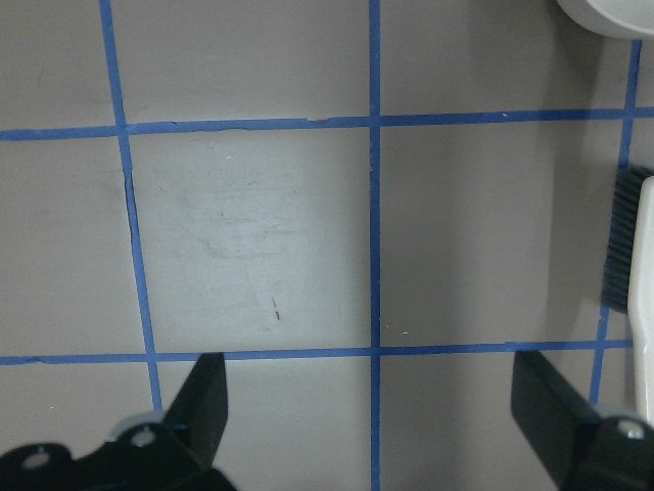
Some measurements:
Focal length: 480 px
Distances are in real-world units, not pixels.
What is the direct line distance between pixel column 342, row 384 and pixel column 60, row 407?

They're about 0.311 metres apart.

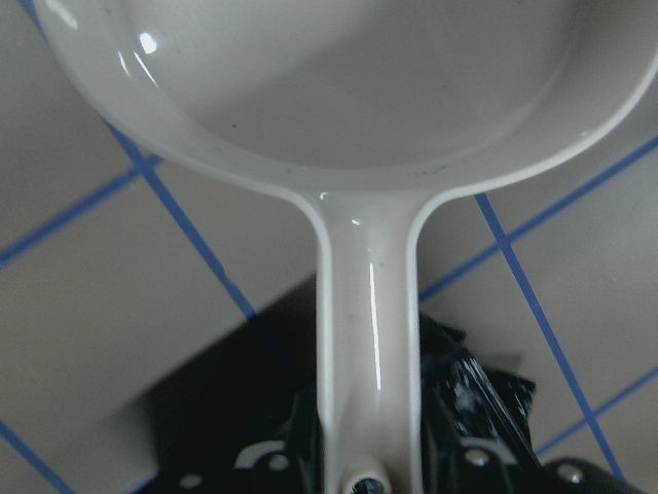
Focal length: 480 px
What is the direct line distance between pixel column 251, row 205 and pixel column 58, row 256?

They're about 0.162 metres apart.

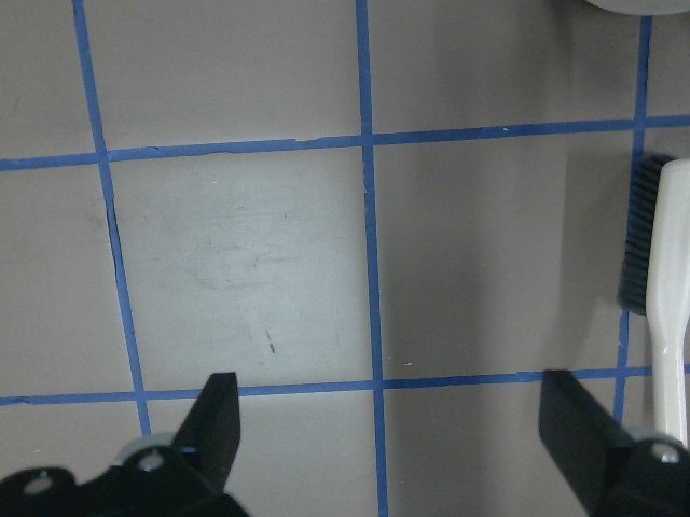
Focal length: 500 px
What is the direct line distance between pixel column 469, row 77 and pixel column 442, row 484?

They're about 0.403 metres apart.

